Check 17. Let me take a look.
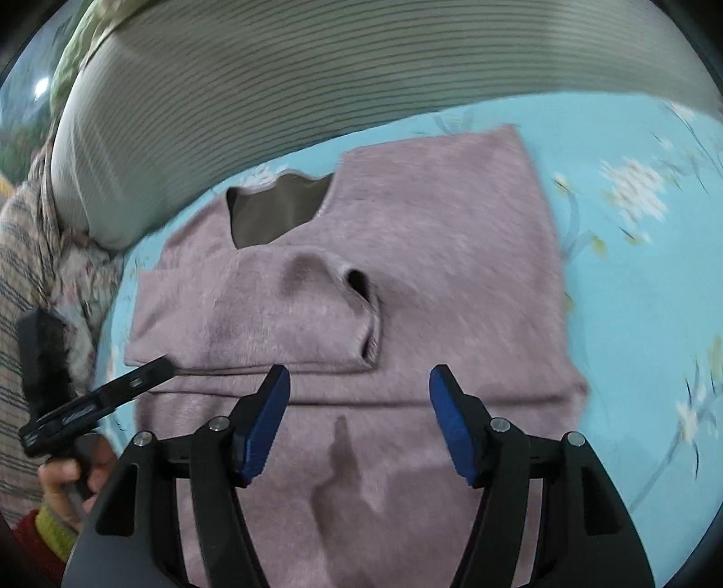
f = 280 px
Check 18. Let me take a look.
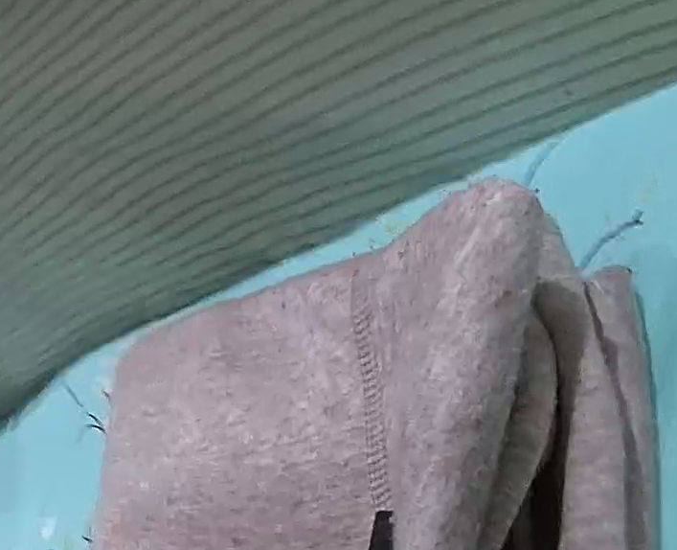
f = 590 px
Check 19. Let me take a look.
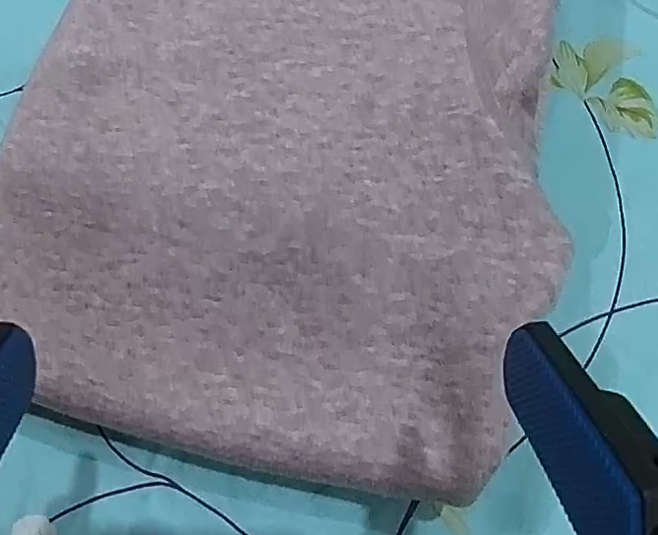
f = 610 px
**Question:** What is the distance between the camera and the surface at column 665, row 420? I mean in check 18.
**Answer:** 0.124 m.

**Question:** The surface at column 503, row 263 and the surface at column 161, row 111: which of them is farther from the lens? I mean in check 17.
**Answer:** The surface at column 161, row 111.

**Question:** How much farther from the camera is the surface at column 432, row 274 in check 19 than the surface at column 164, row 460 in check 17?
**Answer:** 0.137 m.

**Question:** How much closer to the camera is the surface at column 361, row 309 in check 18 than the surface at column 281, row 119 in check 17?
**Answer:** 0.101 m.

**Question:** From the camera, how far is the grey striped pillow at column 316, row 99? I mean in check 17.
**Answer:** 0.227 m.

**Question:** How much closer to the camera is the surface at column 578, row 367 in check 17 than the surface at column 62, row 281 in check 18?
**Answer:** 0.221 m.

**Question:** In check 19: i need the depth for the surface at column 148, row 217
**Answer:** 0.220 m.

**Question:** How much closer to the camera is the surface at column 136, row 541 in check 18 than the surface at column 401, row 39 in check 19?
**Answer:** 0.063 m.

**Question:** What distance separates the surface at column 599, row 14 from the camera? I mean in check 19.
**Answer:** 0.256 m.

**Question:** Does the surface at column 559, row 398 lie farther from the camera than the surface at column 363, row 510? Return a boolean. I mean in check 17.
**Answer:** False

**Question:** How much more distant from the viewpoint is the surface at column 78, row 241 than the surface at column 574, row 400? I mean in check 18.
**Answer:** 0.195 m.

